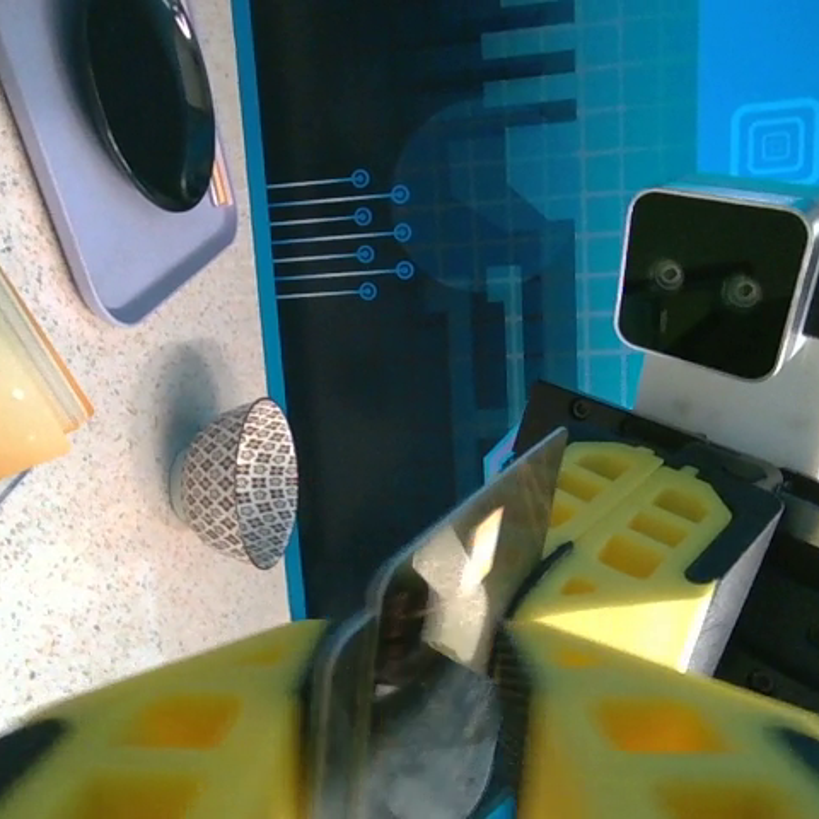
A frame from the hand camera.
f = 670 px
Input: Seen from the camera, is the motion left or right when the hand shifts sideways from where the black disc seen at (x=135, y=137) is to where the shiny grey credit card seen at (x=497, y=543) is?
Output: right
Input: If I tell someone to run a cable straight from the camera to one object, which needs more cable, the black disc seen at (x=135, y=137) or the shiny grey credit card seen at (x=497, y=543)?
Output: the black disc
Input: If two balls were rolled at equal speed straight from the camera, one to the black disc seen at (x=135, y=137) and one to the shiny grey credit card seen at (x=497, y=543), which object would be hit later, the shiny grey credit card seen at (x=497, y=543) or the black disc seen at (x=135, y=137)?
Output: the black disc
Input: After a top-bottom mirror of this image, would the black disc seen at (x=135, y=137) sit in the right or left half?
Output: left
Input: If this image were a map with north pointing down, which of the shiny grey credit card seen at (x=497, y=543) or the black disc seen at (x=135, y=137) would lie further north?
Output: the shiny grey credit card
